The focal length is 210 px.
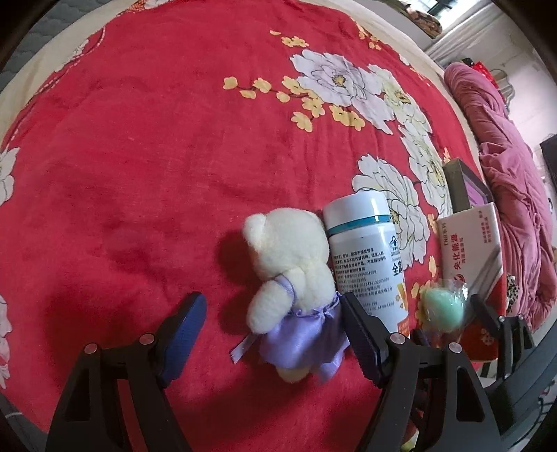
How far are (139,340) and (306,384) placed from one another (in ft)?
0.341

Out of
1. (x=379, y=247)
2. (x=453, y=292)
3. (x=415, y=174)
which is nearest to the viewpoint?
(x=379, y=247)

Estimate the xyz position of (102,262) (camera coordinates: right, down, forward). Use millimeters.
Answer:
(-99, 14, 94)

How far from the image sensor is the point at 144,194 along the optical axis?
11.1 cm

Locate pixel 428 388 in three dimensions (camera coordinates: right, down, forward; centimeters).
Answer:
(12.7, 12.4, 10.9)

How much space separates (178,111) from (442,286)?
0.319 metres

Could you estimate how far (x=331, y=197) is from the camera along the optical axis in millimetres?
161

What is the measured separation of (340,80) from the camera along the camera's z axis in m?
0.221

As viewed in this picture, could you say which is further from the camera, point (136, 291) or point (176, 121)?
point (176, 121)

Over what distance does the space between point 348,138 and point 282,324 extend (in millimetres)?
180

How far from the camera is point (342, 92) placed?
0.213 metres

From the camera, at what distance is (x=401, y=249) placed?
0.570 ft

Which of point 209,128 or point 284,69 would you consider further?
point 284,69

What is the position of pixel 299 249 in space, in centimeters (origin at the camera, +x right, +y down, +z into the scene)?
(1.2, 0.6, 10.7)

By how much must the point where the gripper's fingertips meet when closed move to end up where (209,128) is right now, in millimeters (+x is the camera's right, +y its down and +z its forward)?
(-47, -114, 6)

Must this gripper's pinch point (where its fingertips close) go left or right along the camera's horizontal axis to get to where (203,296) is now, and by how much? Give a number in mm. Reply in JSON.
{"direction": "left", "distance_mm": 38}

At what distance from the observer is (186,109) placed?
0.439ft

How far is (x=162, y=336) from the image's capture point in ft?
0.239

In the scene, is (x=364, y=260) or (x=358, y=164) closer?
(x=364, y=260)

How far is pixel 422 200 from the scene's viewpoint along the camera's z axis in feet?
0.675

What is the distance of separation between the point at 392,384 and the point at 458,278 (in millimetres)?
217

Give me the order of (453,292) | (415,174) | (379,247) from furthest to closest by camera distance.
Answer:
(415,174) > (453,292) > (379,247)

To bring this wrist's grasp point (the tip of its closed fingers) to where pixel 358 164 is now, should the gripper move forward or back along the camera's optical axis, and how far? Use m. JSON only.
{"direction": "forward", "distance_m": 0.051}

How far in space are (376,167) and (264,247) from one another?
154 millimetres

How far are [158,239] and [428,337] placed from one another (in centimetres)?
25.8

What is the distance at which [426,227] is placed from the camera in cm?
19.6

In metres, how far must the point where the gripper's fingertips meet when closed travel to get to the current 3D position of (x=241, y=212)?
0.054
